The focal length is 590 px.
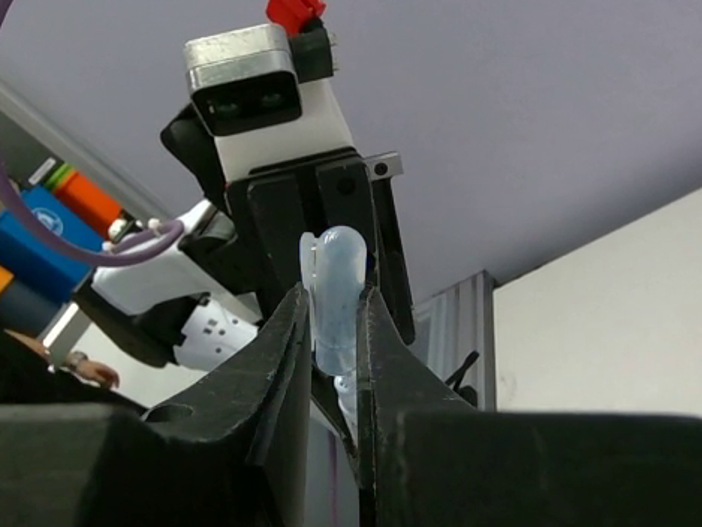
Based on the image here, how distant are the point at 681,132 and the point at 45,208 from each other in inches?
108.09

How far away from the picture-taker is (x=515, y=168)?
0.725m

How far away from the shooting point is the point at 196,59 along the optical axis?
0.734 feet

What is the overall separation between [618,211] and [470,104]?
0.802 ft

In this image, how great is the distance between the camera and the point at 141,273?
490mm

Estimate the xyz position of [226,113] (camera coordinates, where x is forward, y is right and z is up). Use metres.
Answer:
(0.242, -0.052, 0.063)

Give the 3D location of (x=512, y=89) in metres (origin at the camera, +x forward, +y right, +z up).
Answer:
(0.658, 0.184, 0.199)

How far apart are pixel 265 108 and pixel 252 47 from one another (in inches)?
1.10

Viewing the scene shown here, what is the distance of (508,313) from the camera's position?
0.762m

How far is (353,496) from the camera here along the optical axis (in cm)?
74.6

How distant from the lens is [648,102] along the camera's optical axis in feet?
2.108

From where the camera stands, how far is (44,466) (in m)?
0.034

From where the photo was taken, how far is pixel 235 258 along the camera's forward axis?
382 millimetres

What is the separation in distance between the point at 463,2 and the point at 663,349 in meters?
0.404

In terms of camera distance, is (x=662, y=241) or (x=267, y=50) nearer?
(x=267, y=50)

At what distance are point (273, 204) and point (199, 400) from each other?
169mm

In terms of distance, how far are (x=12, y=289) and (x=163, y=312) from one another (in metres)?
2.319

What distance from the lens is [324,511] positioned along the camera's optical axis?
77.0 cm

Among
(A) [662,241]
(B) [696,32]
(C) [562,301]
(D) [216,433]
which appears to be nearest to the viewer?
(D) [216,433]

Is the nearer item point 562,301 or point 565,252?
point 562,301

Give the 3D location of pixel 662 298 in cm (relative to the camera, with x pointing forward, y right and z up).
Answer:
(60.2, 32.1, -3.6)

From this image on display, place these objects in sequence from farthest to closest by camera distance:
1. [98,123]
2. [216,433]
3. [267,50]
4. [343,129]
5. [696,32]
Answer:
[98,123] > [696,32] > [343,129] > [267,50] > [216,433]
